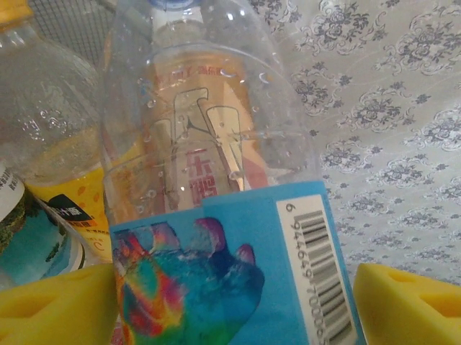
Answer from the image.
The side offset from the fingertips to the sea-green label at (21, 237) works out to 9.3 centimeters left.
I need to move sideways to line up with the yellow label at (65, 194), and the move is 8.1 centimeters left.
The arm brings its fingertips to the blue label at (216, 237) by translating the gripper 0.5 centimeters left, 2.8 centimeters up and 1.3 centimeters back.
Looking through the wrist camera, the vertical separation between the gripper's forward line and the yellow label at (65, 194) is 0.6 centimeters up.
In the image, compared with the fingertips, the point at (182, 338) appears lower.
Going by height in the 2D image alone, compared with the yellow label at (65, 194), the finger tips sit lower.
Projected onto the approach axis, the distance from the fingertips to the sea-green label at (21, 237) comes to 2.7 centimeters.
